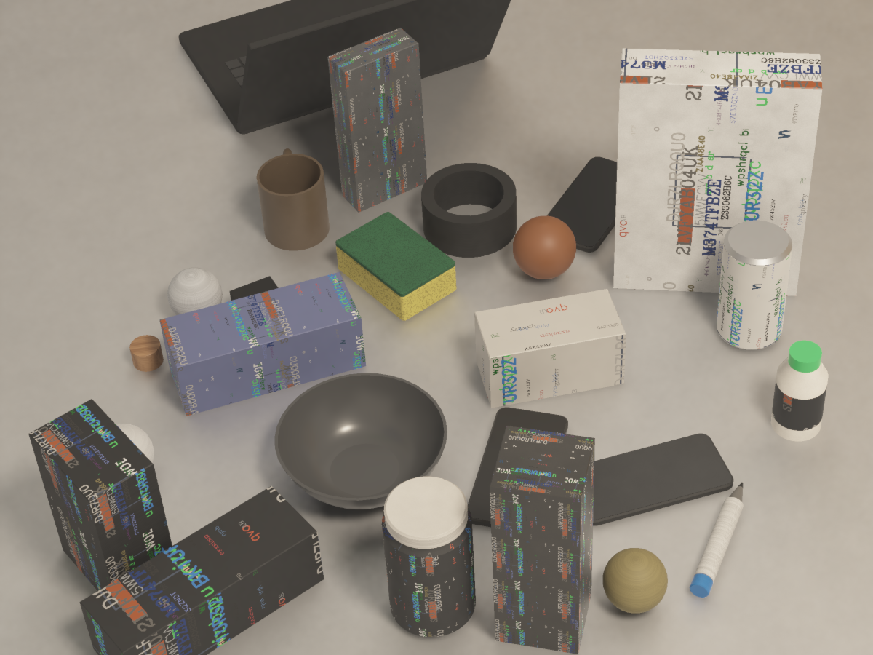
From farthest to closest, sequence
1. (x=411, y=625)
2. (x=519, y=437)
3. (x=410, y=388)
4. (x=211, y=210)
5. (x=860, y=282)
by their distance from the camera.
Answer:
(x=211, y=210) > (x=860, y=282) > (x=410, y=388) > (x=411, y=625) > (x=519, y=437)

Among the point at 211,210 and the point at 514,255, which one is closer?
the point at 514,255

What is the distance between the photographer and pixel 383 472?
1.710m

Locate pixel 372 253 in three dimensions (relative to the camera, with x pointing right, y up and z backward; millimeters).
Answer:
(-67, 77, -1883)

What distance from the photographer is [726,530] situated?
1624 millimetres

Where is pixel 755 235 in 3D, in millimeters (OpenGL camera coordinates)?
(311, 90, -1753)

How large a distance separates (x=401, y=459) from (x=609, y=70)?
66.7 cm

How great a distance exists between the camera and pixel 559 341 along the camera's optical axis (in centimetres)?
173.3

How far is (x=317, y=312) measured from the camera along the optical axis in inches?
70.07

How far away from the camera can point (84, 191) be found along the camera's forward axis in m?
2.044

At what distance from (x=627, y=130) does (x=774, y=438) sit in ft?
1.077

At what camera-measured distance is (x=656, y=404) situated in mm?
1764

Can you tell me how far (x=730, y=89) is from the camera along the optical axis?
5.559 feet

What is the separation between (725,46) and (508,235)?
0.444 metres

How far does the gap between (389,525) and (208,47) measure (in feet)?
3.004

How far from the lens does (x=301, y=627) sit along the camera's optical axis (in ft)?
5.212

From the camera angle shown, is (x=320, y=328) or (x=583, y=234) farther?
(x=583, y=234)

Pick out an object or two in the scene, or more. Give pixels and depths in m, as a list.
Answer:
- phone (590, 204): 1.974 m
